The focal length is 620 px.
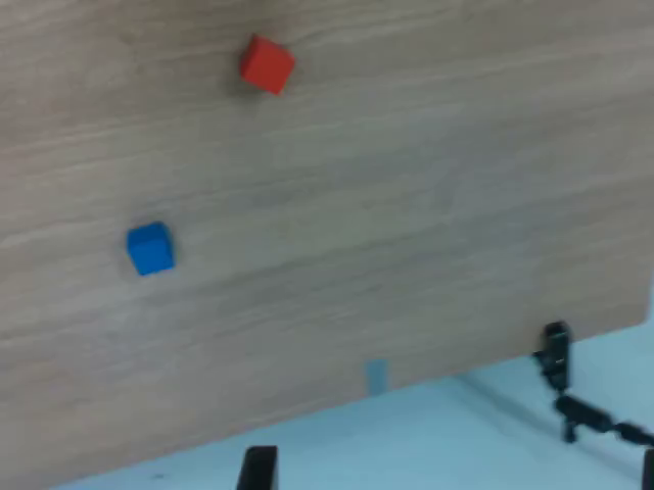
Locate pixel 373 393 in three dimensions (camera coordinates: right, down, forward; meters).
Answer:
(0.045, 0.138, 0.589)

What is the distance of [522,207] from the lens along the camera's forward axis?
521mm

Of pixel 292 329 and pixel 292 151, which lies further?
pixel 292 329

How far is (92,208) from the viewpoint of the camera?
17.20 inches

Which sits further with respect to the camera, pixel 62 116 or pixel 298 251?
pixel 298 251

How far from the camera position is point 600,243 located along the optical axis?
56.0 centimetres

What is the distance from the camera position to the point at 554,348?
599 mm

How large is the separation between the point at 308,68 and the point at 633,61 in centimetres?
25.0

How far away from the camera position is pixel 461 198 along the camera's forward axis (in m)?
0.50

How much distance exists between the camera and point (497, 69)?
454 millimetres

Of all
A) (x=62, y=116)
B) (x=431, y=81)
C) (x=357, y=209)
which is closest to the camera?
(x=62, y=116)

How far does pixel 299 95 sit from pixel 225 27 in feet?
0.22

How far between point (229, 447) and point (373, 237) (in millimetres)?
320

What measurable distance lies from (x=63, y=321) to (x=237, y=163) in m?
0.18

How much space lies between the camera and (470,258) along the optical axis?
535 mm

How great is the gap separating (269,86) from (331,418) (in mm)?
418

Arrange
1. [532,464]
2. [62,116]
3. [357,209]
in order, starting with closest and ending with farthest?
[62,116], [357,209], [532,464]

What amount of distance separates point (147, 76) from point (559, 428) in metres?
0.55

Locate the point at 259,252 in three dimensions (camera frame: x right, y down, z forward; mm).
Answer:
(-52, 4, 484)

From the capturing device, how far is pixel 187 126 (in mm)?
423

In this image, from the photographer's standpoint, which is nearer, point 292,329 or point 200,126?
point 200,126

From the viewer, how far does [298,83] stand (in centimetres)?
42.5

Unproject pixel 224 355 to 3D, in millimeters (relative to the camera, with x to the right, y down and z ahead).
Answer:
(-86, 92, 528)
